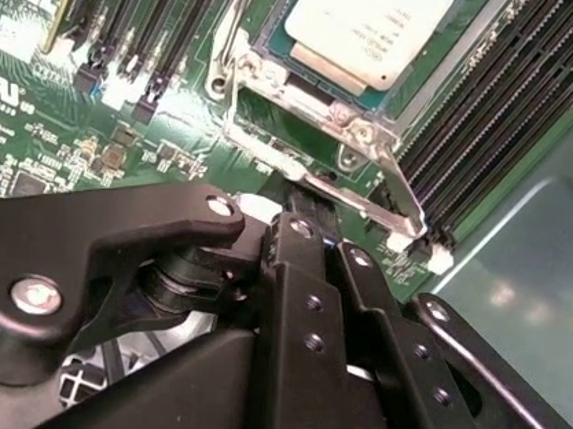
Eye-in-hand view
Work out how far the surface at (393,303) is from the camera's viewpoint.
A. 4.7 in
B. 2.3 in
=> A.
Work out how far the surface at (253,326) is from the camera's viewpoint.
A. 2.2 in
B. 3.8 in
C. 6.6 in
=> B.
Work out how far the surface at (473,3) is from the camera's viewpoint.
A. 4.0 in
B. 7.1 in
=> B.
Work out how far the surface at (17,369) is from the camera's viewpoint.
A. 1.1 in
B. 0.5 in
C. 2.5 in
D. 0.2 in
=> C.
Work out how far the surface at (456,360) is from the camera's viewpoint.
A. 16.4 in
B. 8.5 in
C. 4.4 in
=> C.
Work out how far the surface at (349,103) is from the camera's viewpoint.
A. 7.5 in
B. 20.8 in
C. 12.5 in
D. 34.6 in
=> A.
